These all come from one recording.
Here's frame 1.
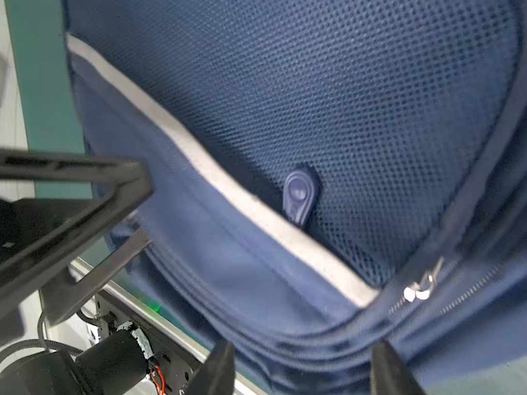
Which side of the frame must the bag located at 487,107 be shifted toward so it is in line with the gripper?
Left

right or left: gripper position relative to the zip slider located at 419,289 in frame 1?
Left

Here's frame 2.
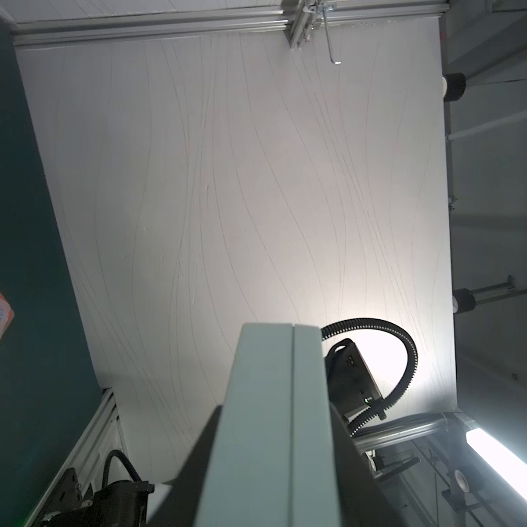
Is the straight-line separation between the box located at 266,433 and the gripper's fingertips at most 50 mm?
Yep

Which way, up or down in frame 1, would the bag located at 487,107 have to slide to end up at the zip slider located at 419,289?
Down

